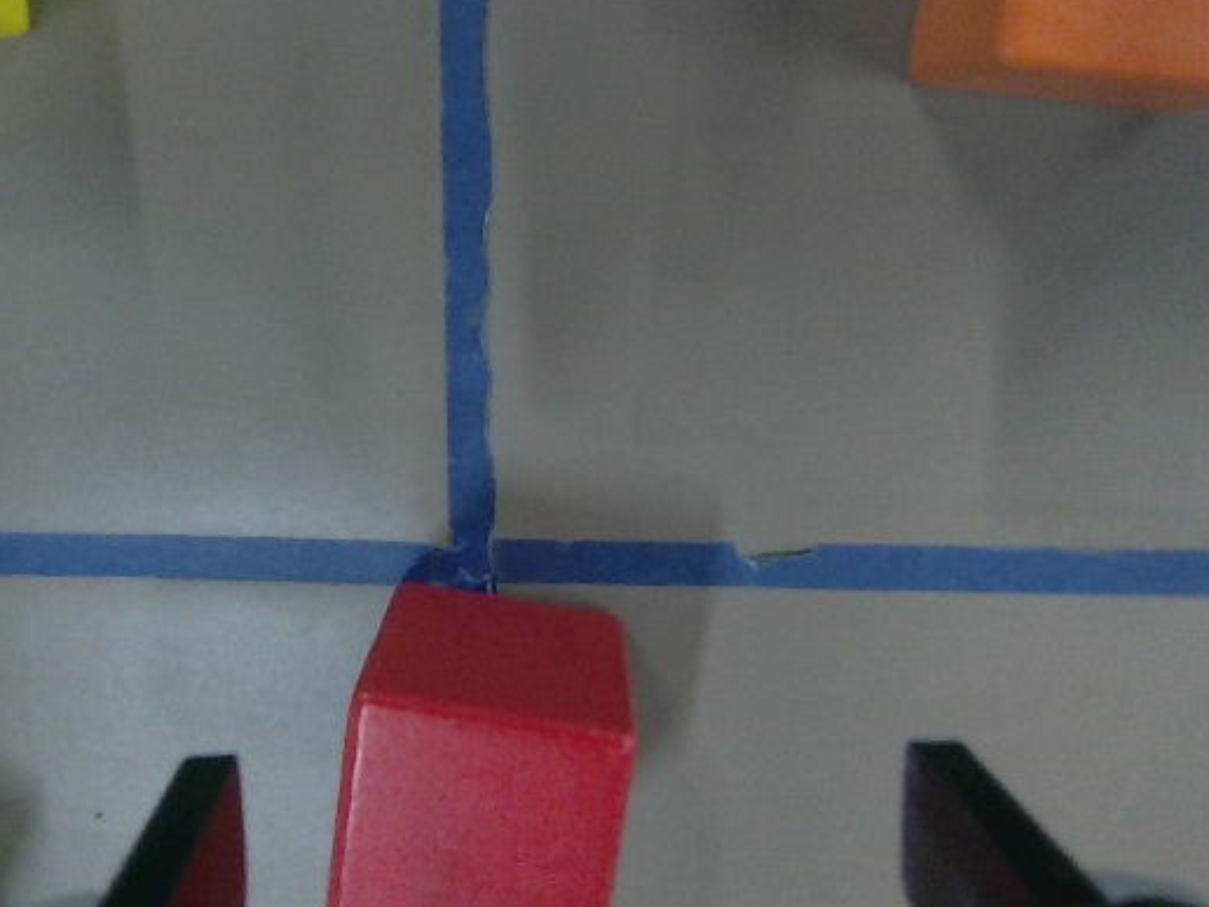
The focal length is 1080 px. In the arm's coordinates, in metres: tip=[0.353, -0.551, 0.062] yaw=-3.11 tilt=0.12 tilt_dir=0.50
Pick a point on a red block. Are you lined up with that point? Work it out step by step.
Red block: pixel (493, 737)
Where the gripper would land: (574, 685)
Gap right in the image ≈ -0.014 m
Gap up in the image ≈ -0.005 m
Image right, in the arm's axes = (cos(yaw), sin(yaw)) = (cos(-3.11), sin(-3.11)) = (-1.000, -0.032)
Image up, in the arm's axes = (-sin(yaw), cos(yaw)) = (0.032, -1.000)
Move = gap right · image right + gap up · image up = -0.014 · (-1.000, -0.032) + (-0.005) · (0.032, -1.000) = (0.014, 0.005) m
Target = tip + move = (0.353, -0.551) + (0.014, 0.005) = (0.367, -0.546) m
Length of the move = √(0.014² + 0.005²) = 0.015 m
Lined up (within 0.02 m)? 0.015 < 0.02, so yes
